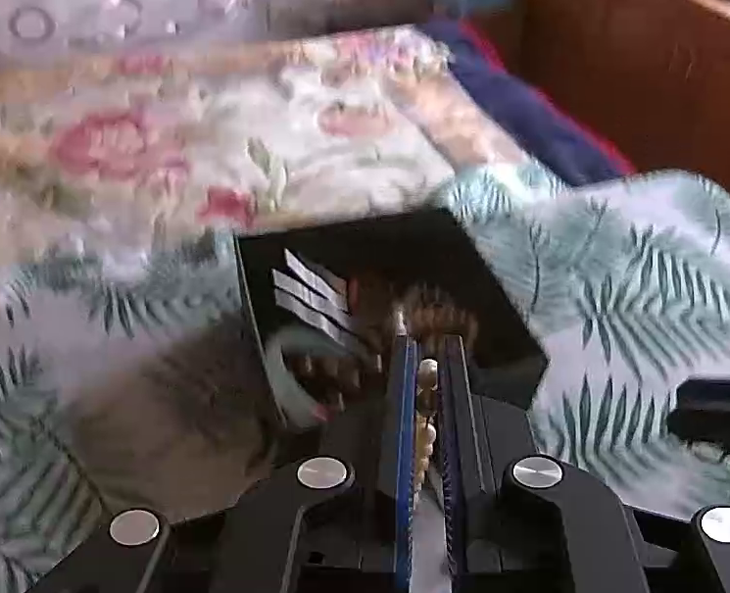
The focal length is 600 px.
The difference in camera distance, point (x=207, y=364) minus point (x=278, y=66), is -36.8 inches.
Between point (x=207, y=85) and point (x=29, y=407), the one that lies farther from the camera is point (x=207, y=85).
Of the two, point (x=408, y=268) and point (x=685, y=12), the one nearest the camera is point (x=408, y=268).
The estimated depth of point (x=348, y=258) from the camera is 13.7 inches.
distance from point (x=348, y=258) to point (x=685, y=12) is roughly 55.3 inches
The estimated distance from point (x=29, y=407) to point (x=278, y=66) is 44.3 inches.
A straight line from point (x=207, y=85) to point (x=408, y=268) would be 39.3 inches long.
